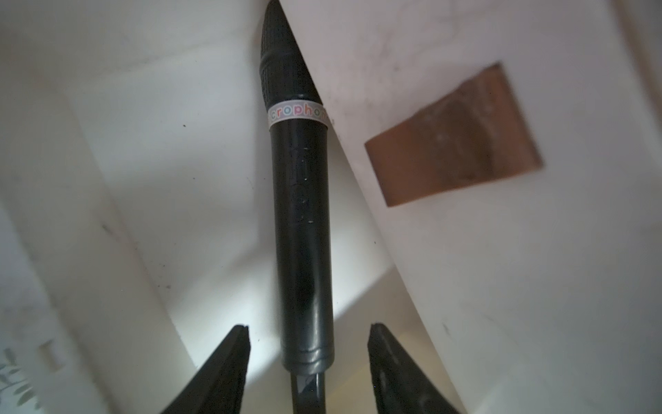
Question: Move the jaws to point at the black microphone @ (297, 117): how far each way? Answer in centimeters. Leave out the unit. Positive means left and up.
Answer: (0.9, 7.2)

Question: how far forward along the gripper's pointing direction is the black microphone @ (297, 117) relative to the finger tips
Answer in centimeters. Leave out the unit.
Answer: 6.4

